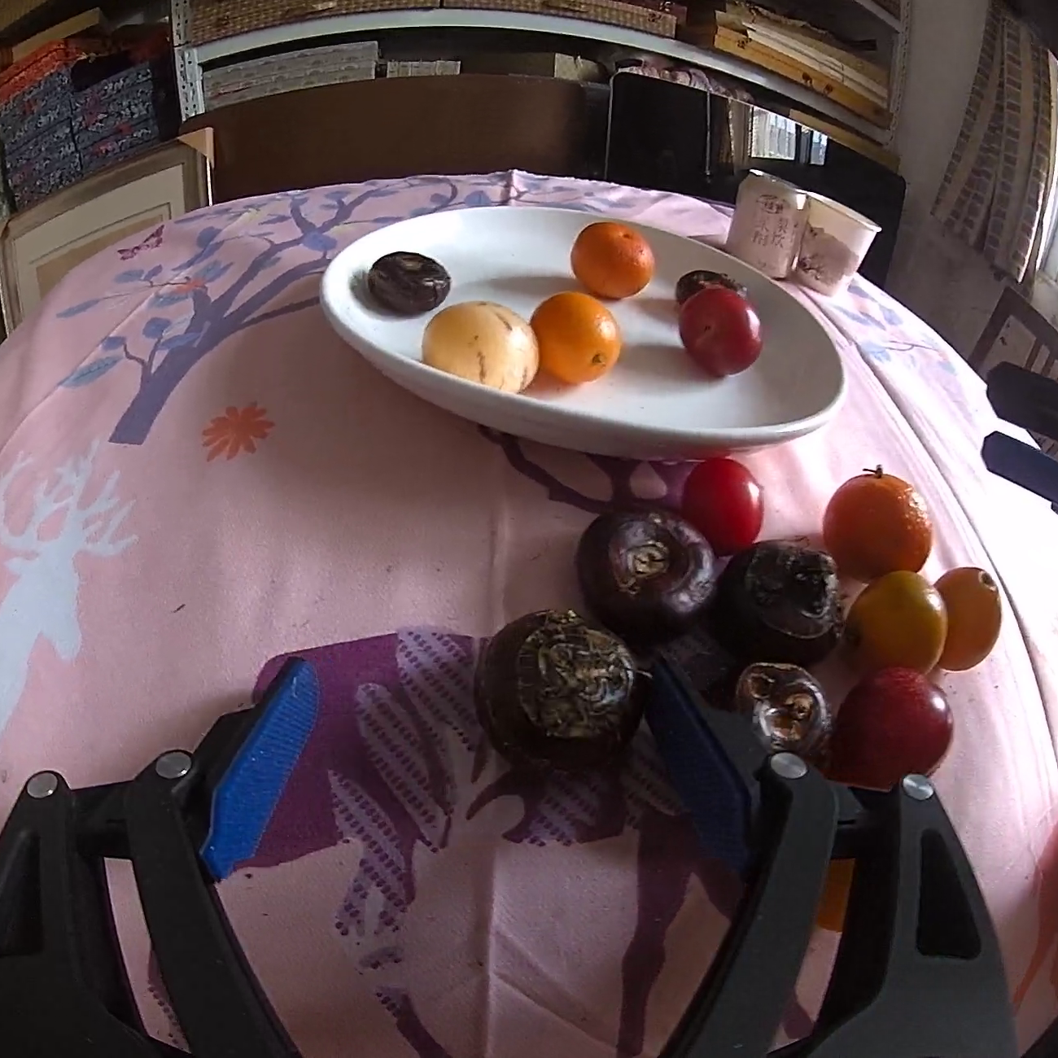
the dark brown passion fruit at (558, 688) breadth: 38 mm
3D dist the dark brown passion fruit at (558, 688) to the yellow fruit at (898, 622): 105 mm
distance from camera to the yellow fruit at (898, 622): 105 mm
